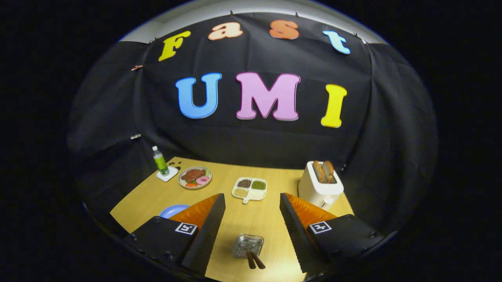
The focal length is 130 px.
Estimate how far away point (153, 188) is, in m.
0.531
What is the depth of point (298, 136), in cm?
73.9
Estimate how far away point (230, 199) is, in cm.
54.7
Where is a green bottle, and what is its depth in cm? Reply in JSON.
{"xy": [159, 159], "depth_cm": 61.7}
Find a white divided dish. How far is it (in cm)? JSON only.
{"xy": [255, 195], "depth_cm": 56.2}
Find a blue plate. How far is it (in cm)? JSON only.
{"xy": [175, 208], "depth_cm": 40.9}
